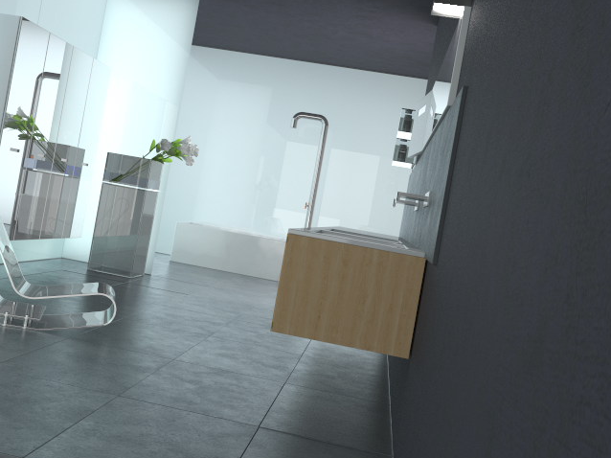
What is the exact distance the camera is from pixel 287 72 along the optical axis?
14.8 metres

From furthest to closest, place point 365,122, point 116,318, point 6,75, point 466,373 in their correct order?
point 365,122 > point 6,75 > point 116,318 > point 466,373

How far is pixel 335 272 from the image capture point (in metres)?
4.50

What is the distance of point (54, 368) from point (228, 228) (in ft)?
29.1

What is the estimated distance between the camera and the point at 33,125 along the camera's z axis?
8669 mm

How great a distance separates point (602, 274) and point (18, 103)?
7981 mm

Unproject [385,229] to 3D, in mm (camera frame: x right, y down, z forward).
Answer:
(1363, 4, 14718)

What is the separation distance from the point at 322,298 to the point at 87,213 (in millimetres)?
7395

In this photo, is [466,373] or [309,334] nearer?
[466,373]

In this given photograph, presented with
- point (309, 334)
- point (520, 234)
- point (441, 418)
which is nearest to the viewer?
point (520, 234)

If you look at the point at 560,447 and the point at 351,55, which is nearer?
the point at 560,447

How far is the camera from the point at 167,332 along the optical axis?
6996 millimetres

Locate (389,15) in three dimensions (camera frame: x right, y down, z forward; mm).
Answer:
(1048, -2675, 10667)

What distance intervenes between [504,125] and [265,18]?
10127 mm

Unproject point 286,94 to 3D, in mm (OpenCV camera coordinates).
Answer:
(-330, -2363, 14848)

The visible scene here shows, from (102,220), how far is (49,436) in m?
6.87

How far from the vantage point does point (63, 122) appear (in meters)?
9.47

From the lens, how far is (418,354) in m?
3.93

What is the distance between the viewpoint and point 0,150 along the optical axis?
8.03 metres

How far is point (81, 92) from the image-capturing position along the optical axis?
9859mm

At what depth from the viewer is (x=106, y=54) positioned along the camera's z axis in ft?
36.8

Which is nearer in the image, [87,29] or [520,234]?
[520,234]

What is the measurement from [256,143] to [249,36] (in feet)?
6.95
